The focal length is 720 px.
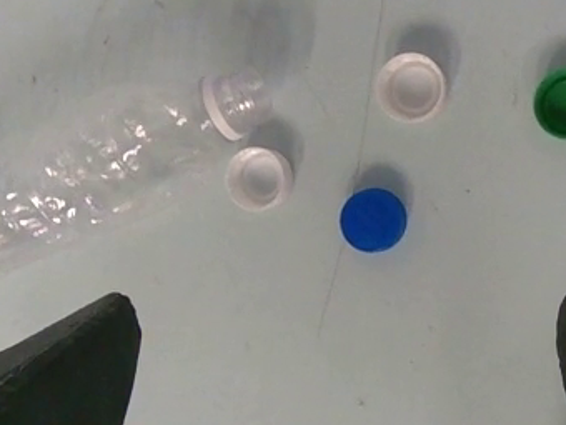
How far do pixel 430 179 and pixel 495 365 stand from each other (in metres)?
0.091

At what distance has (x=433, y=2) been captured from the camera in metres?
0.323

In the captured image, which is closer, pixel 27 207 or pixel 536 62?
pixel 536 62

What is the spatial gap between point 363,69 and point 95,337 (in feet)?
0.781

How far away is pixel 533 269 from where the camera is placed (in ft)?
1.029

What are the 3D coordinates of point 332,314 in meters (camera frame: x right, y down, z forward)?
(0.025, 0.050, 0.354)

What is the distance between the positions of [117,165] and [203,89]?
0.218 feet

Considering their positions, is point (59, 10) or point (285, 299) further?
point (59, 10)

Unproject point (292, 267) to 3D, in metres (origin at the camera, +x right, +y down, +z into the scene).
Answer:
(0.005, 0.028, 0.361)

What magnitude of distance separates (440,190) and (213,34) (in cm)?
14.0

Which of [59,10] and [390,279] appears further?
[59,10]

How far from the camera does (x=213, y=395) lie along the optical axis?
1.260ft

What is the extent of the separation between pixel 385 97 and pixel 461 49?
0.041m

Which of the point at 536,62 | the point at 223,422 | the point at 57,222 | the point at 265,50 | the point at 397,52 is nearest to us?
the point at 536,62

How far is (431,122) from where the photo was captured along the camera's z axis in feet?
1.074

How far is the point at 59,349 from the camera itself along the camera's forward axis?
4.58 inches

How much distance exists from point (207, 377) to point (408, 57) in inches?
7.70

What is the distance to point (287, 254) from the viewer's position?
361 millimetres

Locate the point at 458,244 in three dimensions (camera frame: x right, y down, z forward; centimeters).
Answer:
(8.2, 1.5, 32.6)

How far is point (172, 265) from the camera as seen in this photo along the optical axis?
388 millimetres

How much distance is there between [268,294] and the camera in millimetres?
367

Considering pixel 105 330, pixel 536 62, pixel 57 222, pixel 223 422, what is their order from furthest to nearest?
pixel 57 222
pixel 223 422
pixel 536 62
pixel 105 330

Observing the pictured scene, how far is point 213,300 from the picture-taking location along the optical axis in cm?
38.0
